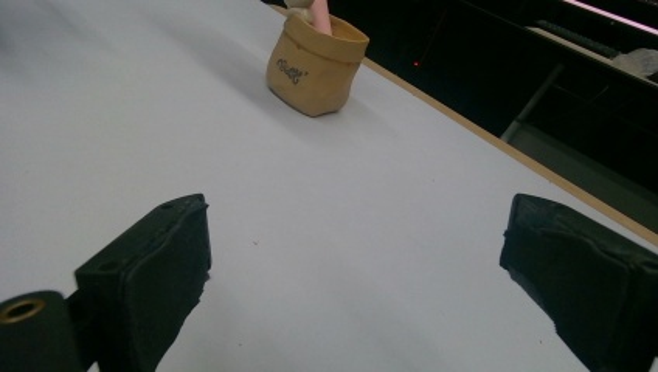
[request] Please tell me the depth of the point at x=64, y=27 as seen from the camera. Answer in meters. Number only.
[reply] 0.306
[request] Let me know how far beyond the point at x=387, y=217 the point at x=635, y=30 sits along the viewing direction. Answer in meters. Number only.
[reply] 0.969
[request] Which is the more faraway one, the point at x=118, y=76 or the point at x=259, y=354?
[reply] point at x=118, y=76
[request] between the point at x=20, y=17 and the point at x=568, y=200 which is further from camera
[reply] point at x=568, y=200
